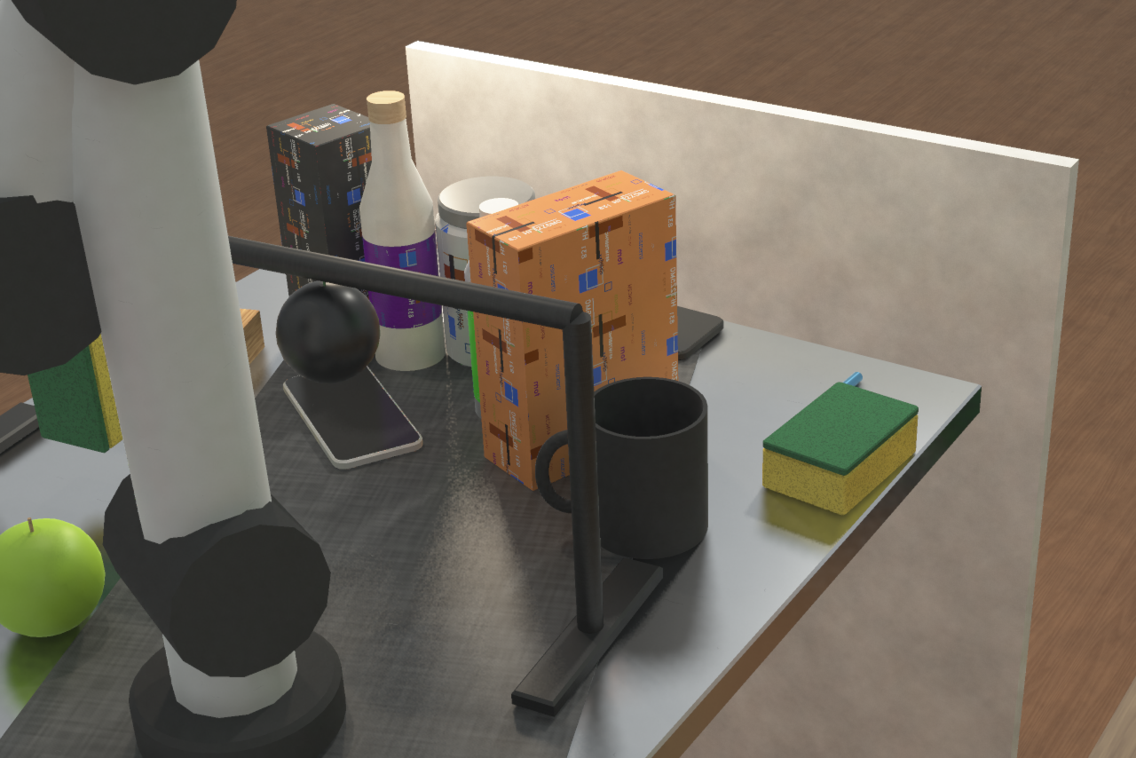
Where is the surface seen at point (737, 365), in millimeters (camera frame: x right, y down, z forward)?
(142, -11, 1477)

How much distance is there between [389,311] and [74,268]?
0.555 m

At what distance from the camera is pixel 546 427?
4.269 ft

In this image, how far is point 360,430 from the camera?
1391 millimetres

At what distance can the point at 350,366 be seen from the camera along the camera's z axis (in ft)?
3.684

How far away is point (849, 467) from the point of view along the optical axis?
125.7 centimetres

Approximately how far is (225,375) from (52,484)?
0.462m

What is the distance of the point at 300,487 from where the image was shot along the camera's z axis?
133.7 centimetres

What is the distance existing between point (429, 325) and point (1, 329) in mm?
594

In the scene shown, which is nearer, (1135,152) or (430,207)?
(430,207)

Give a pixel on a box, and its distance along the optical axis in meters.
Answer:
(592,266), 1.270 meters

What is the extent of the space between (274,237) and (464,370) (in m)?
2.344

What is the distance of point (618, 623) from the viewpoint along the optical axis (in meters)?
1.155

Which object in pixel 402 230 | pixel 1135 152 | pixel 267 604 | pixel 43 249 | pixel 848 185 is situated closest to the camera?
pixel 43 249

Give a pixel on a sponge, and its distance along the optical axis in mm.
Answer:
(840, 447), 1279 mm

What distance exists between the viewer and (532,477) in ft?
4.304

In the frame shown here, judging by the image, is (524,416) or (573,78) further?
(573,78)

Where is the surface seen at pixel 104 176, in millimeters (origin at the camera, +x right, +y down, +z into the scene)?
(-231, -101, 883)

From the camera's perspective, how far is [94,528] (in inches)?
51.27
